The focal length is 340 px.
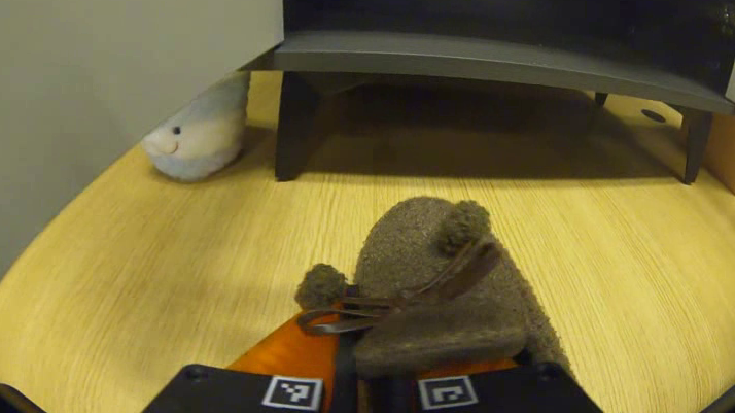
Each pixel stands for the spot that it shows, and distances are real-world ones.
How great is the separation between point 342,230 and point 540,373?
0.188 metres

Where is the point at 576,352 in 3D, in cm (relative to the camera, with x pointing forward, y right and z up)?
(15.5, 12.5, -11.1)

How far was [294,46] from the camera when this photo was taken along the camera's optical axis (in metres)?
0.199

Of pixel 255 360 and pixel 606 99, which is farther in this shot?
pixel 606 99

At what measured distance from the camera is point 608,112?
1.314ft

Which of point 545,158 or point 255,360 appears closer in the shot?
point 255,360

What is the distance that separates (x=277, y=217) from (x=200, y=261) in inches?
2.83

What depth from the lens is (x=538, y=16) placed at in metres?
0.373

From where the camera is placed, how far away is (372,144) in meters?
0.328

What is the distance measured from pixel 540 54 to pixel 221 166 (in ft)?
1.008

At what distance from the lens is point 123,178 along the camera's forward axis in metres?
0.280

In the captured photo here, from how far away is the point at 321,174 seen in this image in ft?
0.955

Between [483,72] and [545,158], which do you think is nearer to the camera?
[483,72]

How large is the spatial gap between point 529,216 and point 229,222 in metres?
0.241

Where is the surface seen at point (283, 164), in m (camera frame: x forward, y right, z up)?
(0.274, -0.072, 0.039)

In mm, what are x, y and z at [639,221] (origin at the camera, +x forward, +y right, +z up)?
(231, 251, -33)

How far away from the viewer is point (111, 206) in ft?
0.813

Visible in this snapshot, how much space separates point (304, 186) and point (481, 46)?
0.649 ft

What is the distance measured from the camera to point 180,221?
0.243m

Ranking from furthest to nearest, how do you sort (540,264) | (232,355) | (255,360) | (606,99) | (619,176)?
1. (606,99)
2. (619,176)
3. (540,264)
4. (232,355)
5. (255,360)

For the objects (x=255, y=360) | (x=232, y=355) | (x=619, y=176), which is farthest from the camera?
(x=619, y=176)

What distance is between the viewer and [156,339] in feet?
0.534

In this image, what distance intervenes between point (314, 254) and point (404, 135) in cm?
18.5
